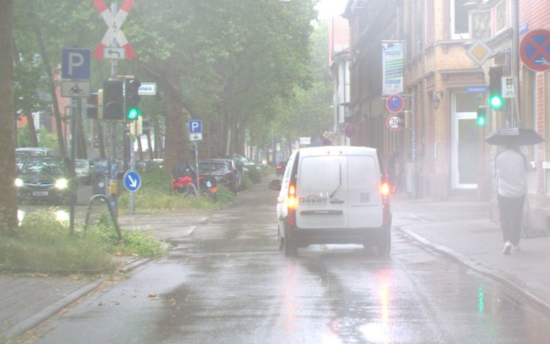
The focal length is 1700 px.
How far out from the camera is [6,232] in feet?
71.0

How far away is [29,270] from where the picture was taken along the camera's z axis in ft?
68.0

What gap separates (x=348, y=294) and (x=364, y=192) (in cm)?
163

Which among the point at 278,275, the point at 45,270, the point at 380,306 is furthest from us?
the point at 380,306

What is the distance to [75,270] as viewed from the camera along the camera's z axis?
21029 mm

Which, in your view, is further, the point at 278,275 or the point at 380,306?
the point at 380,306

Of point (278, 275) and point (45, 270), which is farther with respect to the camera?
point (278, 275)

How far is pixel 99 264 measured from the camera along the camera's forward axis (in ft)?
70.2

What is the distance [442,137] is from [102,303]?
125ft

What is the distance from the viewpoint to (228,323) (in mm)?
15608

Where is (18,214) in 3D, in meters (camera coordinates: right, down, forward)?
(-3.35, 0.55, 22.37)

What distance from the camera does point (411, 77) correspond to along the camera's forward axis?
64950mm

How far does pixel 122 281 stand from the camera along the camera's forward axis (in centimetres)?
2092

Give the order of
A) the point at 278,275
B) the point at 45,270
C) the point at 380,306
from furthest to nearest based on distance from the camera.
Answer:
1. the point at 380,306
2. the point at 278,275
3. the point at 45,270

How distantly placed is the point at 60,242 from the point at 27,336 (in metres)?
8.20

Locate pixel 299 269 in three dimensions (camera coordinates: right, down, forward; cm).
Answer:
(34, 134, 2376)

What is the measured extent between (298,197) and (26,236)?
21.6 ft

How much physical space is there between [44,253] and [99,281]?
42.1 inches

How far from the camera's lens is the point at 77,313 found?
55.8ft

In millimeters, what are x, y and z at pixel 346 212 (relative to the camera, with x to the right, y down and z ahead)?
(1138, 638, 27143)

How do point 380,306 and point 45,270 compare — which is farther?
point 380,306

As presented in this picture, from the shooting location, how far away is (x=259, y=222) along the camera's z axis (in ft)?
89.2

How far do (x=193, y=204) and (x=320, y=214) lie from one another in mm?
29554
